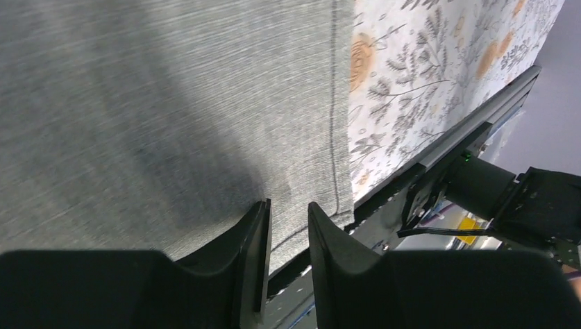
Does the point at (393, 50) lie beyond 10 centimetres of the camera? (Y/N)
Y.
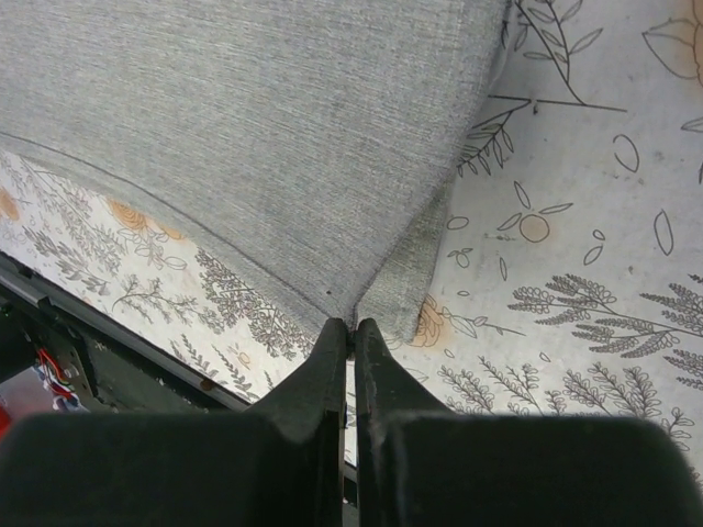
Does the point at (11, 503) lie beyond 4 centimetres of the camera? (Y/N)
N.
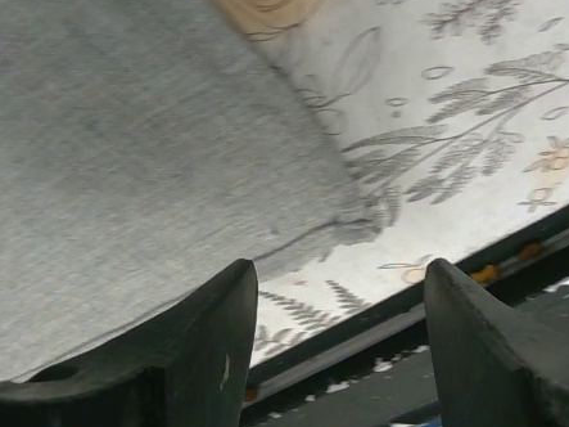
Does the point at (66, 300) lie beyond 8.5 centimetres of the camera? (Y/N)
Y.
